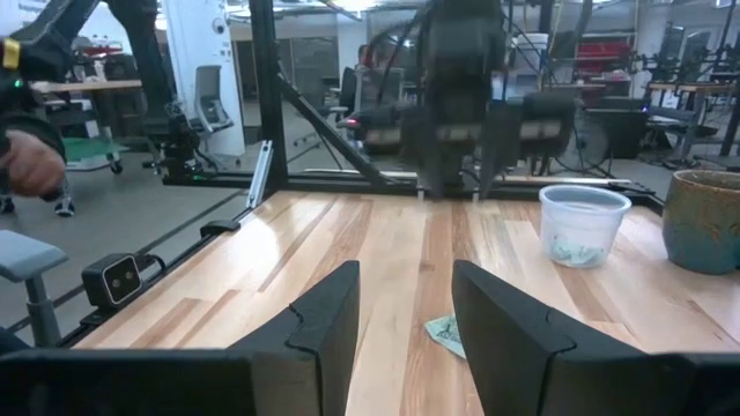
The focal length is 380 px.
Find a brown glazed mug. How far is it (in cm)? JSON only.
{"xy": [702, 201], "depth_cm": 44.7}
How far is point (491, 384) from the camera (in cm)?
8.0
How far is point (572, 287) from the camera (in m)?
0.450
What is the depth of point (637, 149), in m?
3.561
